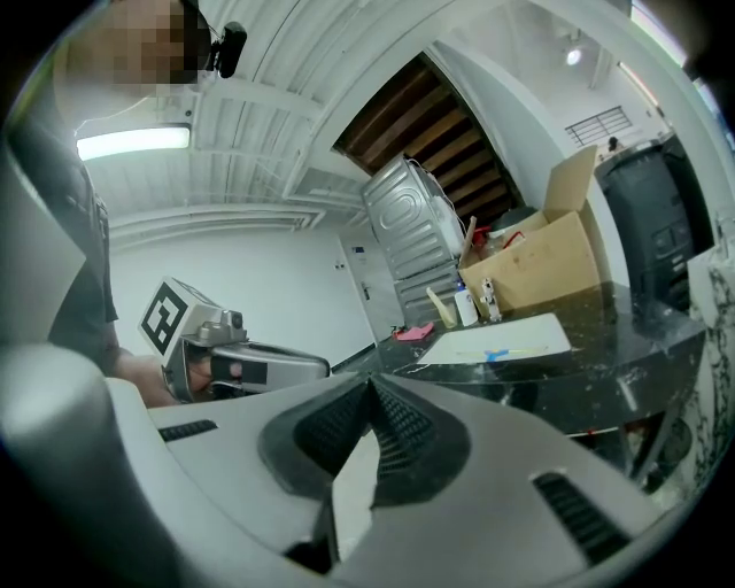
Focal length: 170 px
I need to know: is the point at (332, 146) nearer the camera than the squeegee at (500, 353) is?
No
